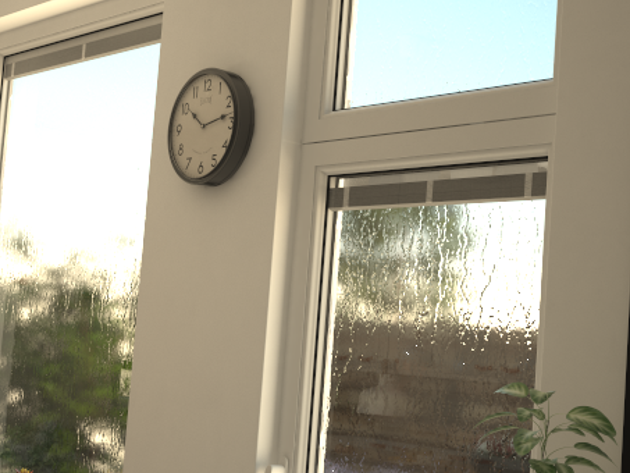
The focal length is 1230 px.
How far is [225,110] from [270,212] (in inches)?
14.1

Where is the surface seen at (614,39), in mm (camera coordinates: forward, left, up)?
(2832, -674, 445)

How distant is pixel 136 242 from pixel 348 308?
1202 millimetres

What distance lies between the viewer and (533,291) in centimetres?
306

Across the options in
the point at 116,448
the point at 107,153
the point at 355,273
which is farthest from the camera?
the point at 107,153

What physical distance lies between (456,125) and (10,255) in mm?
2522

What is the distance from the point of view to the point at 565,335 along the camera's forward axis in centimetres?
283

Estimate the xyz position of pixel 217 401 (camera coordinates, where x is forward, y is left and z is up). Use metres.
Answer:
(3.72, 0.30, -0.50)

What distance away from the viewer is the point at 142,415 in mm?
3997

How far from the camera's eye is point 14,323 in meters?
5.04

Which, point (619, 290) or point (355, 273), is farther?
point (355, 273)

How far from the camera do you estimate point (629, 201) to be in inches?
108

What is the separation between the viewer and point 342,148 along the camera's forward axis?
3568mm

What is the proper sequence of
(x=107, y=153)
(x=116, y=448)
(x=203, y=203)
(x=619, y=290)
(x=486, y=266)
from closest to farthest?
(x=619, y=290)
(x=486, y=266)
(x=203, y=203)
(x=116, y=448)
(x=107, y=153)

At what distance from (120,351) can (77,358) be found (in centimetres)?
29

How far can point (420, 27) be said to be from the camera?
345cm

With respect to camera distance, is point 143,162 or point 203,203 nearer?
point 203,203

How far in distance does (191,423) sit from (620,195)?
5.32 feet

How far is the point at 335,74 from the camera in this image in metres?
3.68

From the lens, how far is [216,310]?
378 cm

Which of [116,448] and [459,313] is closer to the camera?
[459,313]

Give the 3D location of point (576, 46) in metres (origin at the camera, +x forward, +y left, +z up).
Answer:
(2.91, -0.61, 0.44)

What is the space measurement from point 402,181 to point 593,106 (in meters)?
0.71
